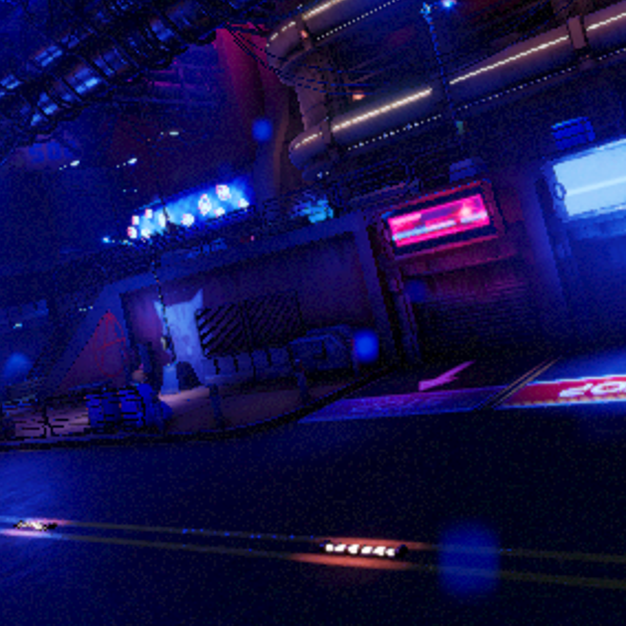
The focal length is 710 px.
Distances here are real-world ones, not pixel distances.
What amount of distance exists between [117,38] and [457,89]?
11.6m

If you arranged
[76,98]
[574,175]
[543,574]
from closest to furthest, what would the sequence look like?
[543,574]
[574,175]
[76,98]

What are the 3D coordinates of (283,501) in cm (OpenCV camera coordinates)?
(-48, 287, 1160)

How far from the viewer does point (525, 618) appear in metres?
6.67

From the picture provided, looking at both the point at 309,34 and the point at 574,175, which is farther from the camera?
the point at 309,34

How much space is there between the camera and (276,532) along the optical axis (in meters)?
10.3

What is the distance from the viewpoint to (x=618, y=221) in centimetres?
1756

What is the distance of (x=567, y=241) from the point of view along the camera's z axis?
18.1 metres

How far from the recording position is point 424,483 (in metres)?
10.8

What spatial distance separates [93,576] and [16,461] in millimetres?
12384

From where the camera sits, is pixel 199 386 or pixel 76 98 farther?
pixel 199 386

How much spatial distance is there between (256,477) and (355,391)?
653 centimetres

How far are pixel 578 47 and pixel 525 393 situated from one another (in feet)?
40.8

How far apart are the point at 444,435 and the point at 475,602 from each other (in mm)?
6052

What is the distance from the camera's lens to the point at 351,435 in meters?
14.8

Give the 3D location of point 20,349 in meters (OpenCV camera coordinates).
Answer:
(-17.14, 1.84, 41.76)

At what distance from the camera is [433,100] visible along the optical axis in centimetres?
2454

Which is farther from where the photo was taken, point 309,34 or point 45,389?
point 45,389

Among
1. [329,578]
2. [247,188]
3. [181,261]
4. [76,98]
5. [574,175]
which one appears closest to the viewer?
[329,578]

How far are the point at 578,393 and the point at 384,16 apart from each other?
17694 millimetres

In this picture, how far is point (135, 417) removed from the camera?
69.1 ft

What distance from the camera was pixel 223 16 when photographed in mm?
16622

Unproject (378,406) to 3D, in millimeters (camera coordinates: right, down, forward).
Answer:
(1499, 2045, 16848)
